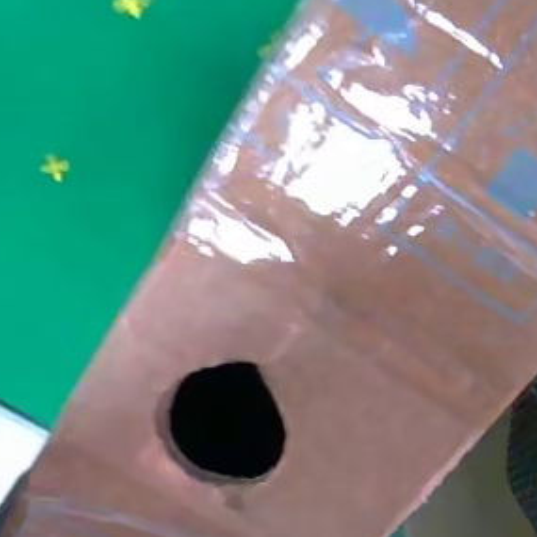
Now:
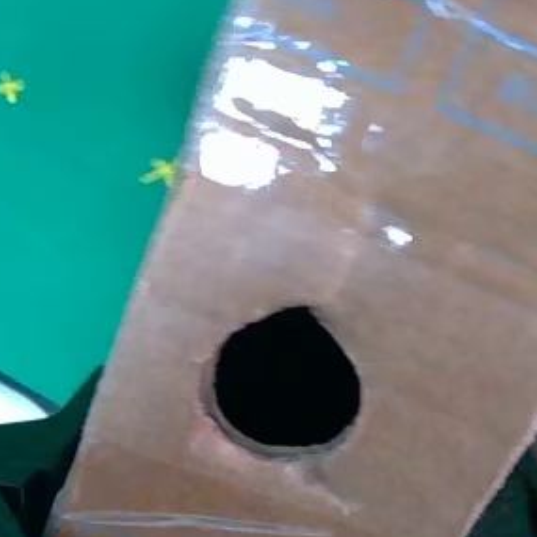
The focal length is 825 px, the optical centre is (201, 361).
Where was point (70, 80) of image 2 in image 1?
[110, 161]
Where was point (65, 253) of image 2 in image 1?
[104, 317]
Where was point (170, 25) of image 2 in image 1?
[201, 111]
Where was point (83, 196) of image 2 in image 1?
[122, 266]
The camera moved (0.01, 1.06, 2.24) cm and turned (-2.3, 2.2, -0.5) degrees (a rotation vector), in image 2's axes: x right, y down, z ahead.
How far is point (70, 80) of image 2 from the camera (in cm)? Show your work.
Match in image 1: (110, 161)
Lens distortion: small
Corrected for the turn = (110, 161) rotated by (2.3, -2.2, 0.5) degrees = (79, 124)
Shift in y = 124 - 80 = 44 px
Pixels from centre = 124 - 361 = -237 px
Depth = (focal length * move down - pixels from centre * move ahead) / shift = (825 * 1.06 - (-237) * 2.24) / 44 = (874.5 - (-530.88)) / 44 = 1405.38 / 44 = 31.9 cm
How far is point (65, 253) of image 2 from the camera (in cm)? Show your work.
Match in image 1: (104, 317)
Lens distortion: small
Corrected for the turn = (104, 317) rotated by (2.3, -2.2, 0.5) degrees = (72, 282)
Shift in y = 282 - 253 = 29 px
Pixels from centre = 282 - 361 = -79 px
Depth = (focal length * move down - pixels from centre * move ahead) / shift = (825 * 1.06 - (-79) * 2.24) / 29 = (874.5 - (-176.96)) / 29 = 1051.46 / 29 = 36.3 cm
